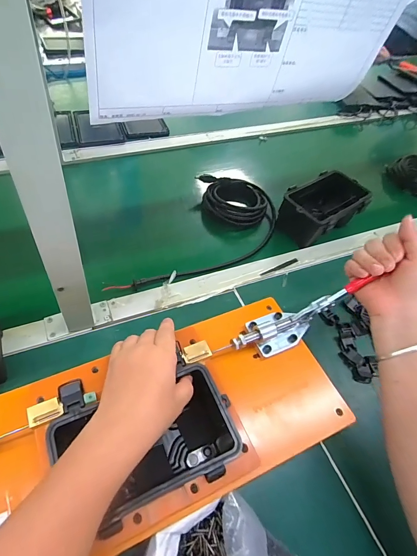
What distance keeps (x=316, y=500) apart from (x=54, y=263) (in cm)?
42.7

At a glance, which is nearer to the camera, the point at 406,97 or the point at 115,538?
the point at 115,538

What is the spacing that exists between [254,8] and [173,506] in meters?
0.443

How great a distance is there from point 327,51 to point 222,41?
0.374ft

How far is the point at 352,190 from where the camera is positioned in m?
0.683

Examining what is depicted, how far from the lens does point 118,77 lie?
253 mm

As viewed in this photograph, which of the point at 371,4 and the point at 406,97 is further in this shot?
the point at 406,97

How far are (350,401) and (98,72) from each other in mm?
532

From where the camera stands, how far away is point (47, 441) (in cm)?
28.8

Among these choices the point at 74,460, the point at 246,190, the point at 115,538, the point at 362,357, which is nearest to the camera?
the point at 74,460

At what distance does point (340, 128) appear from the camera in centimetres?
115.7

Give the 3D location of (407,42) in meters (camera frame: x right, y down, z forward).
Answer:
(0.916, -1.109, 1.543)

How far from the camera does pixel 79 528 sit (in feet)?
0.739

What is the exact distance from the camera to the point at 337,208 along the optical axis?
2.111 ft

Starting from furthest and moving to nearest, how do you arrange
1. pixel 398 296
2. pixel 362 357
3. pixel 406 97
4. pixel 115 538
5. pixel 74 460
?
pixel 406 97
pixel 362 357
pixel 398 296
pixel 115 538
pixel 74 460

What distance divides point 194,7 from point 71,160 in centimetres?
55.9

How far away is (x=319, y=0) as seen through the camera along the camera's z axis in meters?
0.271

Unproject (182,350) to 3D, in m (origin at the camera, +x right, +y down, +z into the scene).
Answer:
(-0.033, 0.083, 0.365)

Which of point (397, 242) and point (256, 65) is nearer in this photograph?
point (256, 65)

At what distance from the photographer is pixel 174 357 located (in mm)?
313

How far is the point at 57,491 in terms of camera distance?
0.743 ft

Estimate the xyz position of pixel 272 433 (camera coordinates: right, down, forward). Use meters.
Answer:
(0.069, 0.172, 0.367)

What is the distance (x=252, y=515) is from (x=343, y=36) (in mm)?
485
